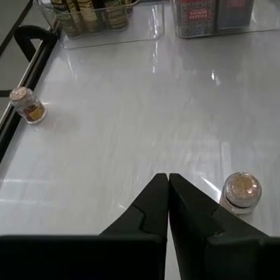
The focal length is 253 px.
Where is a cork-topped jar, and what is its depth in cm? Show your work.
Location: (239, 191)
Edges: (224, 185), (257, 201)
Size in the image = sqrt((257 - 224)**2 + (201 - 185)**2) = 37 px
Actual size ~ 3.7 cm
Depth = focal length * actual size / size in the image = 253 * 3.7 / 37 = 25.3 cm
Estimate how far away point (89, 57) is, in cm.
52.1
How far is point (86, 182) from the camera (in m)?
0.365
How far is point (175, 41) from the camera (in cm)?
50.5
